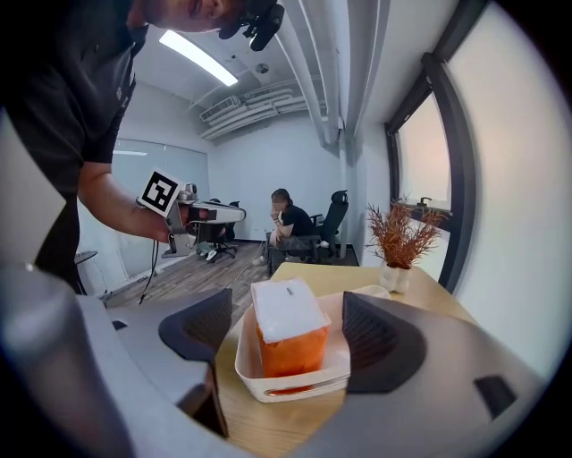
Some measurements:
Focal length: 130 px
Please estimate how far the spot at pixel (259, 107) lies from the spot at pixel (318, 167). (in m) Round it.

The distance is about 1.58m.

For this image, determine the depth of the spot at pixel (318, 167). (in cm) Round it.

Estimated at 236cm.

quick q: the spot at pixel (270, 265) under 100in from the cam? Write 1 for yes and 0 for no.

1

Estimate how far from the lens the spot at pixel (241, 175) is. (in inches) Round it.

115in.

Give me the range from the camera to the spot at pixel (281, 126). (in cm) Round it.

Approximately 240cm.

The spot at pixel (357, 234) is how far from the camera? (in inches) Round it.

It's roughly 76in from the lens.

